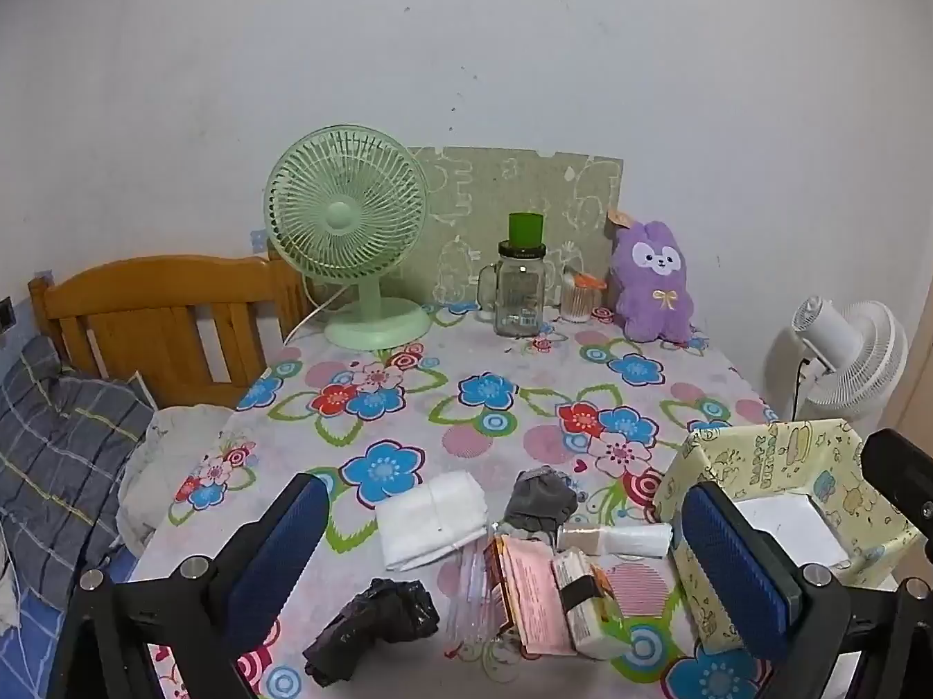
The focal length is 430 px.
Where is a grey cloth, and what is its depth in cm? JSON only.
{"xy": [542, 501], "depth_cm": 32.6}
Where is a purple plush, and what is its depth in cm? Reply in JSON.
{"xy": [646, 264], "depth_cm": 66.7}
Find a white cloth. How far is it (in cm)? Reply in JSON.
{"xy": [430, 520], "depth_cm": 30.8}
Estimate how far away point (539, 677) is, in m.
0.22
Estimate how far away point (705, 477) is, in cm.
26.9
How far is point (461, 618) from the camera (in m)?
0.26
